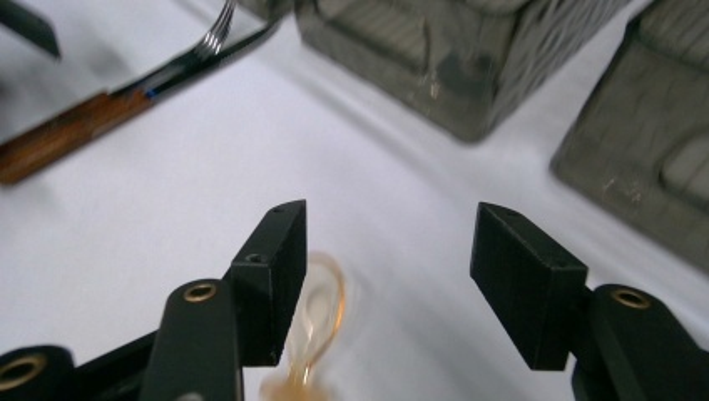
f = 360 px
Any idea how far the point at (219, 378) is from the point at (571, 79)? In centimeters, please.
The distance is about 23.3cm.
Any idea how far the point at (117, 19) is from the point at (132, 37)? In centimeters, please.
The distance is about 3.7cm.
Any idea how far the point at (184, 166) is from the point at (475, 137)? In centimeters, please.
The distance is about 16.4cm.
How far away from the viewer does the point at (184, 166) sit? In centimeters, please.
The depth is 21.1cm.
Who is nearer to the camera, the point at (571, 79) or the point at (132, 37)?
Going with the point at (571, 79).
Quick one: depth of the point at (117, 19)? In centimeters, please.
Around 30.0cm.
